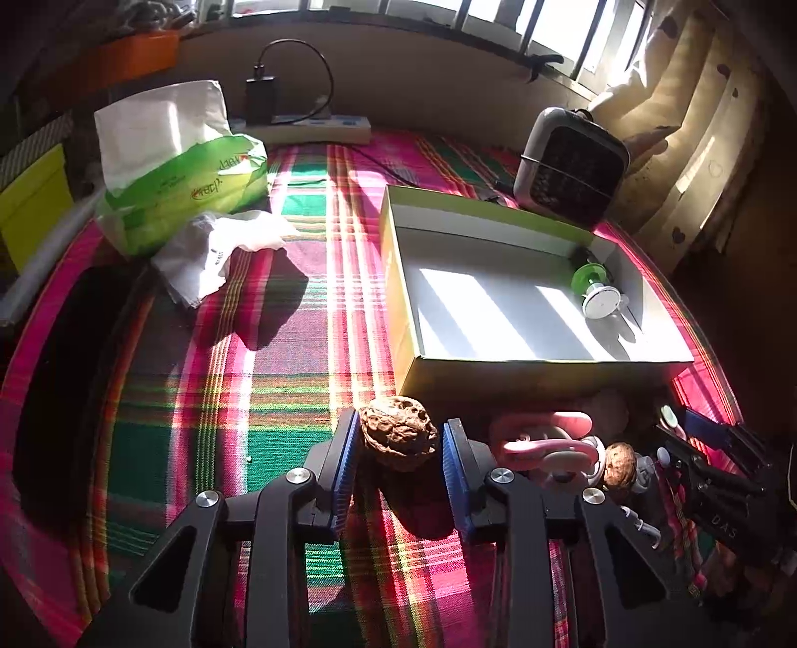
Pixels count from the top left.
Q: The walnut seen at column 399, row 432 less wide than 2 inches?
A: yes
